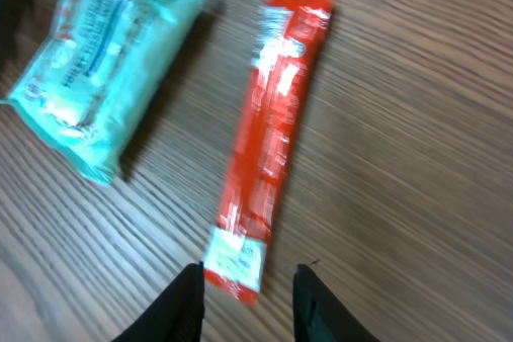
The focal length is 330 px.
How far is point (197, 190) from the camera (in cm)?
18.4
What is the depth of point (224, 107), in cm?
17.9
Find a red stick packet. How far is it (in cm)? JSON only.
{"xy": [294, 21], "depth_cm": 15.7}
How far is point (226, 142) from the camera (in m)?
0.178
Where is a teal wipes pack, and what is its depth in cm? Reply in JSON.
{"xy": [81, 94], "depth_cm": 17.5}
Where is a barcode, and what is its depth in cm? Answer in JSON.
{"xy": [274, 16], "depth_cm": 16.2}
